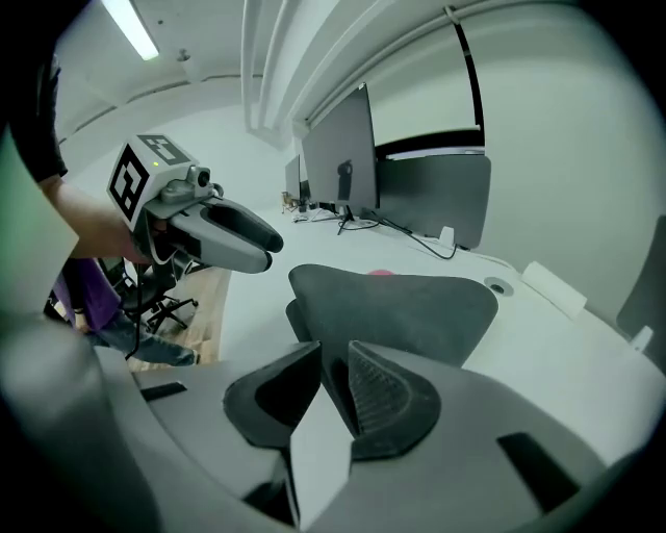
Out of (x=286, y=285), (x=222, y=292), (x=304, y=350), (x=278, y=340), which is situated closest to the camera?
(x=304, y=350)

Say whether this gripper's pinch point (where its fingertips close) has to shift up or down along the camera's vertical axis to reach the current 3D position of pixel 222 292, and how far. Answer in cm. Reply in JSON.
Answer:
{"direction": "down", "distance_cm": 27.3}

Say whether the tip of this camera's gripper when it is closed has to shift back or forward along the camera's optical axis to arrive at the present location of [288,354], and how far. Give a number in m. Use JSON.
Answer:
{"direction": "back", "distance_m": 0.022}

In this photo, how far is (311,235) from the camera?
0.622 metres

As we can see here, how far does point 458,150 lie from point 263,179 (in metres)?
2.474

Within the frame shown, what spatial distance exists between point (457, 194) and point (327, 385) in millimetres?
490

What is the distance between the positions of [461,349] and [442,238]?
359mm

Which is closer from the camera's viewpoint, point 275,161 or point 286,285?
point 286,285

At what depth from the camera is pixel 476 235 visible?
12.76 inches

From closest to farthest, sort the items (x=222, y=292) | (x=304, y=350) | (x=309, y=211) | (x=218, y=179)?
(x=304, y=350)
(x=309, y=211)
(x=222, y=292)
(x=218, y=179)

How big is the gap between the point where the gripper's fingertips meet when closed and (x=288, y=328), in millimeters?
134

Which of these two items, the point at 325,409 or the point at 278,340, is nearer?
the point at 325,409

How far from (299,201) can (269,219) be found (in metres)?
0.347

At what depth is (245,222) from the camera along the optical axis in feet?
0.581

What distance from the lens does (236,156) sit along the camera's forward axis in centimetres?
185.3

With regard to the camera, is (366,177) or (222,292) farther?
(222,292)

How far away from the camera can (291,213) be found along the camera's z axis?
120.6cm

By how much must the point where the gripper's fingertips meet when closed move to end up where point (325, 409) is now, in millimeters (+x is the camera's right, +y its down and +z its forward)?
(-3, 86, 13)

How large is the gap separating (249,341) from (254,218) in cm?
17.3

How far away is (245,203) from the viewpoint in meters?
2.135

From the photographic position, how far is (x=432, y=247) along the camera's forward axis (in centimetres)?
41.2

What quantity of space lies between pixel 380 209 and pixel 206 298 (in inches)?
80.33

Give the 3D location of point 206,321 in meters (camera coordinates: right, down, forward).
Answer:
(-1.237, 0.541, 1.213)

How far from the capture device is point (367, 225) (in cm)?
65.3

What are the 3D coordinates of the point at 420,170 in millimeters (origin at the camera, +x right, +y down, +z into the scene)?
(257, -285, 397)

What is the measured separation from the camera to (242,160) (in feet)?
6.290

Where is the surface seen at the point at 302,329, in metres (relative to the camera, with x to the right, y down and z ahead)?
(-0.046, 0.090, 0.206)
